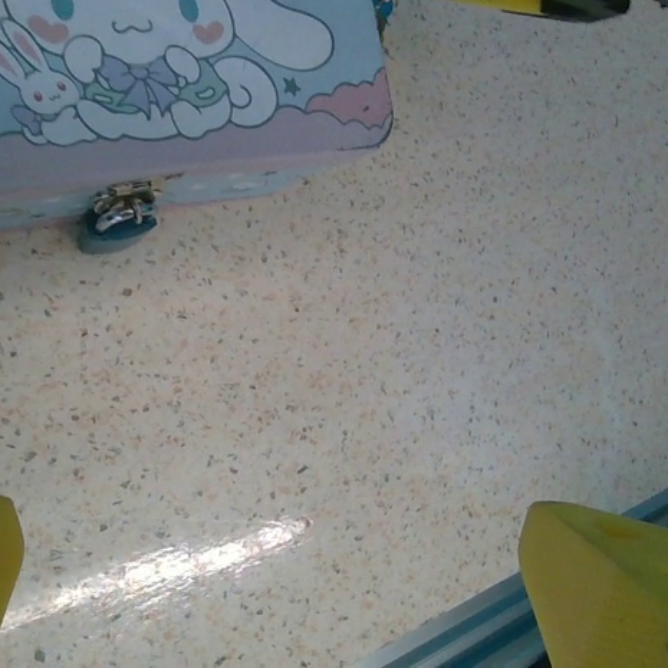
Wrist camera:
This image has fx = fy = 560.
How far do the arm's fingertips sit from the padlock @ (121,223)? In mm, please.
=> 128
